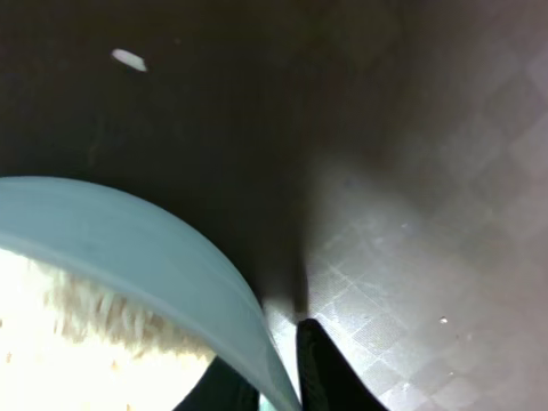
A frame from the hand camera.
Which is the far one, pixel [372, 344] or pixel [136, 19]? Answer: pixel [372, 344]
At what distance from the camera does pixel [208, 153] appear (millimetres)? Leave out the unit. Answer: 83
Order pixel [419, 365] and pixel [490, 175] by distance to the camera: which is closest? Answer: pixel [490, 175]
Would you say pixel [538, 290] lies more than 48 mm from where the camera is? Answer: yep
